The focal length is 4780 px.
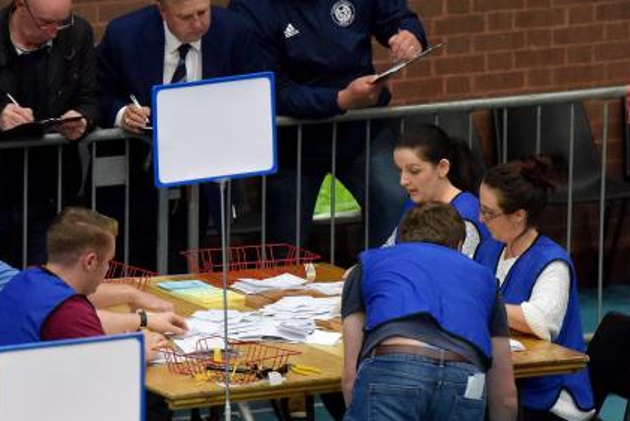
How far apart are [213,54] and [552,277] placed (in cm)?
335

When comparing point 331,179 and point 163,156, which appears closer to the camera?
point 163,156

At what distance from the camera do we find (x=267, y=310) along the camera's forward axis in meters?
18.6

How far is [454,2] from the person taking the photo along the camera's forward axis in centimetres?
2588

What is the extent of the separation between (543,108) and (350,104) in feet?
17.3

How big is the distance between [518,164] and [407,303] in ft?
8.89

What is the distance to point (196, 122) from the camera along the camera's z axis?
1658 centimetres

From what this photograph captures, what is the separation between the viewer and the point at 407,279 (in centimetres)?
1535

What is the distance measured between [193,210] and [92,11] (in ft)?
13.8

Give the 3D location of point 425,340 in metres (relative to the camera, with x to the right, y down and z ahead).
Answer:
(0.35, 0.42, 15.28)

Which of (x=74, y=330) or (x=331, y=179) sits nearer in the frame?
(x=74, y=330)

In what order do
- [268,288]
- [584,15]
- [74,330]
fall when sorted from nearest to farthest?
[74,330] → [268,288] → [584,15]

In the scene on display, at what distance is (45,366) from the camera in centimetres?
1359

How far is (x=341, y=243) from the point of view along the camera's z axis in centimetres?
2508

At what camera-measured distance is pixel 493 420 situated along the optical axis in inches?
635

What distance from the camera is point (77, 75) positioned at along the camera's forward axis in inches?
814

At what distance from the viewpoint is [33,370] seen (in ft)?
44.4

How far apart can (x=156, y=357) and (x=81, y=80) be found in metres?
3.62

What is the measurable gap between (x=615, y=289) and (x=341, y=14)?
5.57m

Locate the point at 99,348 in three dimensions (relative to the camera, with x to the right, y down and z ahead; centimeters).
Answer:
(-62, 40, 1376)

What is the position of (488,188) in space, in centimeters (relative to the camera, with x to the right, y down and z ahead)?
(65, -8, 1779)

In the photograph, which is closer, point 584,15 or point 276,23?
point 276,23

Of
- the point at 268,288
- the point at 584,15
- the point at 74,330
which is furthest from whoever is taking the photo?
the point at 584,15
